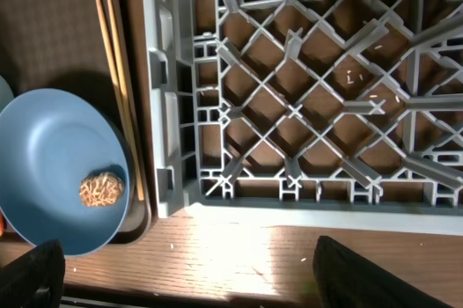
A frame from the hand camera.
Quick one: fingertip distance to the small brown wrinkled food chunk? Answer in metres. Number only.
0.271
